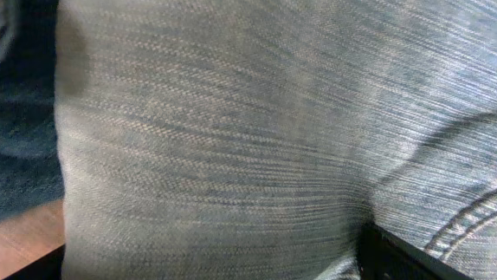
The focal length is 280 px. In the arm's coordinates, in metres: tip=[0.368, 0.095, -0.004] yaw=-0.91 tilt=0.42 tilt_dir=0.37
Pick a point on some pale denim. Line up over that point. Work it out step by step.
Pale denim: at (236, 114)
Going straight down, the gripper lands at: (234, 240)
Gap right in the picture ≈ -0.004 m
Gap up in the picture ≈ 0.041 m
Picture right, in the arm's axes = (cos(yaw), sin(yaw)) = (cos(-0.91), sin(-0.91)) = (0.614, -0.790)
Picture up, in the arm's axes = (-sin(yaw), cos(yaw)) = (0.790, 0.614)
Move = gap right × picture right + gap up × picture up = -0.004 × (0.614, -0.790) + 0.041 × (0.790, 0.614) = (0.030, 0.028) m
New position = tip + move = (0.368, 0.095) + (0.030, 0.028) = (0.398, 0.123) m
Length of the move = √(0.030² + 0.028²) = 0.041 m
Lined up before the move (within 0.02 m)? 0.041 ≥ 0.02, so no
